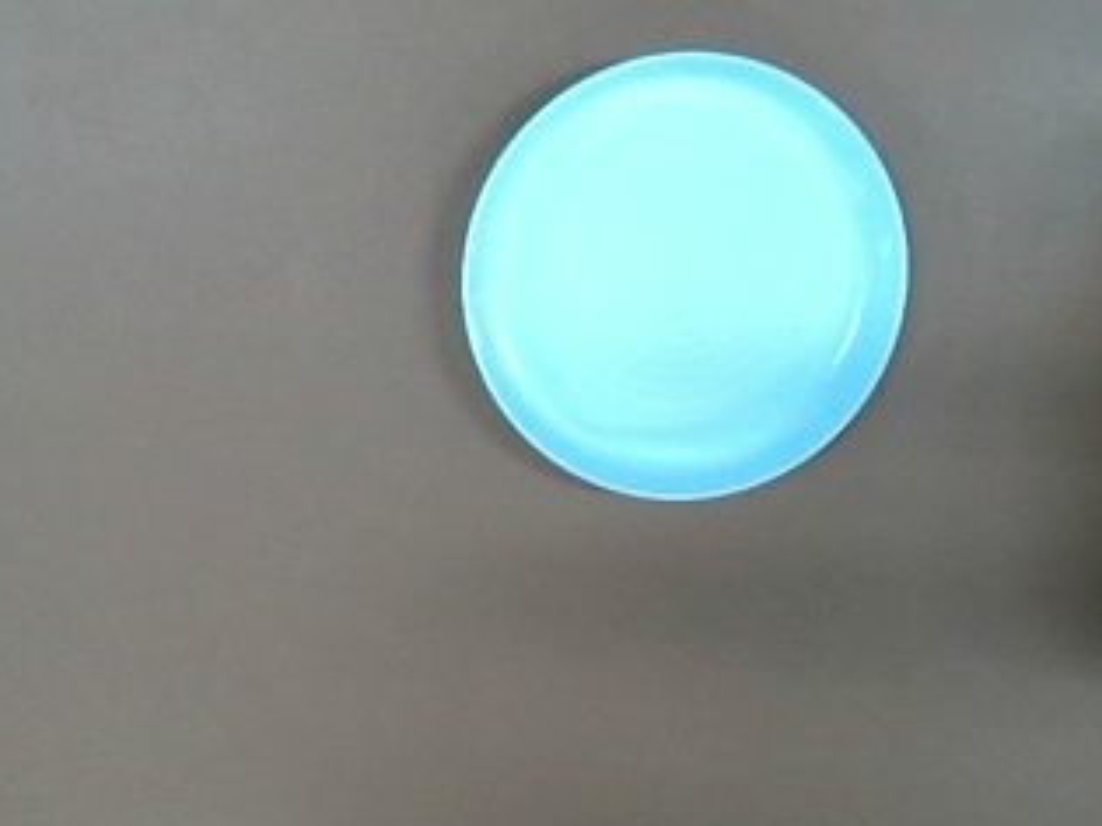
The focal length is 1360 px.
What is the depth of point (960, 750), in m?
0.623
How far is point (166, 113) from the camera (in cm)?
57.0
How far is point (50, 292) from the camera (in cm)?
58.4
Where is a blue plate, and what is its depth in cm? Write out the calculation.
Pixel: (687, 253)
Opposite edges: (526, 435), (845, 116)
Size in the image = √((845 − 526)² + (435 − 116)²) = 451 px
Physical size ≈ 18.5 cm
Distance = focal length × physical size ÷ size in the image = 1360 × 18.5 ÷ 451 = 55.8 cm
